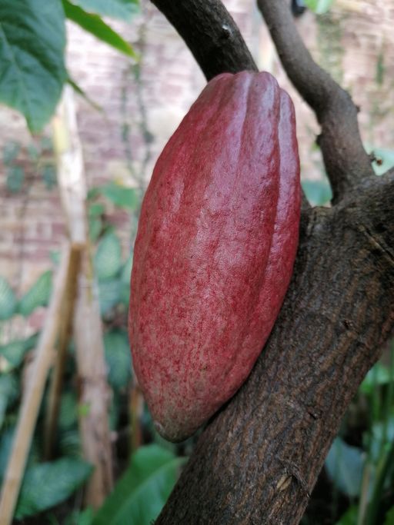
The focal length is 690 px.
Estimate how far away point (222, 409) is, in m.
0.659
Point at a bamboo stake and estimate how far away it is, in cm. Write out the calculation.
Pixel: (84, 307)
Edges: (65, 89), (102, 501)
Size in the image = √((102 − 65)² + (501 − 89)²) = 414 px
True size ≈ 69.5 cm
Distance = focal length × true size / size in the image = 690 × 69.5 / 414 = 115.8 cm
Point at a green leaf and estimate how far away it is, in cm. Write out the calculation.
Pixel: (50, 485)
Edges: (16, 506), (85, 462)
Size in the image = √((85 − 16)² + (506 − 462)²) = 82 px
True size ≈ 14.0 cm
Distance = focal length × true size / size in the image = 690 × 14.0 / 82 = 117.8 cm
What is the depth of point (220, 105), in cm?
65.0
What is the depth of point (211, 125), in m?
0.644
